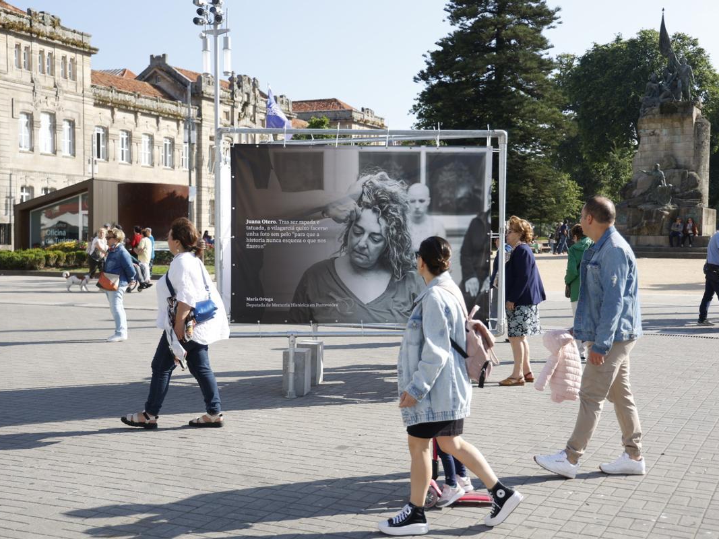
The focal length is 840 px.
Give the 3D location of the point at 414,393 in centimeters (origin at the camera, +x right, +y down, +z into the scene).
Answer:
(29, 65, 443)

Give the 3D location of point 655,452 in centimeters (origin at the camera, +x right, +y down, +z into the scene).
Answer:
(224, 138, 639)

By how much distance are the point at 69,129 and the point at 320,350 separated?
48238mm

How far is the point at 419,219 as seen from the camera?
28.0ft

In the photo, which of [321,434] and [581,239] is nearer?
[321,434]

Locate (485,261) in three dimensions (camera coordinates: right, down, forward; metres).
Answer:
(1.30, -0.09, 8.71)

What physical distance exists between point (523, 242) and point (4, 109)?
150 feet

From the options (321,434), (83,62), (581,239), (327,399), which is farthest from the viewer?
(83,62)

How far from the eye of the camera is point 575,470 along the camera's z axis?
5.69 metres

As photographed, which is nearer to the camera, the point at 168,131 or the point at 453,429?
the point at 453,429

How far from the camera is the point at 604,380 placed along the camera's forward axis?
5644 mm

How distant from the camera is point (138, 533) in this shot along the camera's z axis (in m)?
4.59

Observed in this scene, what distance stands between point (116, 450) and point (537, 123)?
41.3 metres

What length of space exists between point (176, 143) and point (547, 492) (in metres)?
60.1

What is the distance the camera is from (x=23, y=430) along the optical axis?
702 centimetres

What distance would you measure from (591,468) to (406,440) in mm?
1529

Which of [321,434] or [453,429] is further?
[321,434]

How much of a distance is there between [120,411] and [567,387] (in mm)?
4158

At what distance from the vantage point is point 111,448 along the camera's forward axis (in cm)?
644

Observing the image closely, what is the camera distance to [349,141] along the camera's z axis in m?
8.78

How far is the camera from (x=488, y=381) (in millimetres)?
9576

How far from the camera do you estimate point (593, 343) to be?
5577 mm

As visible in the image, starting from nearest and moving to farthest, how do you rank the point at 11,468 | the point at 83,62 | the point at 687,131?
the point at 11,468
the point at 687,131
the point at 83,62
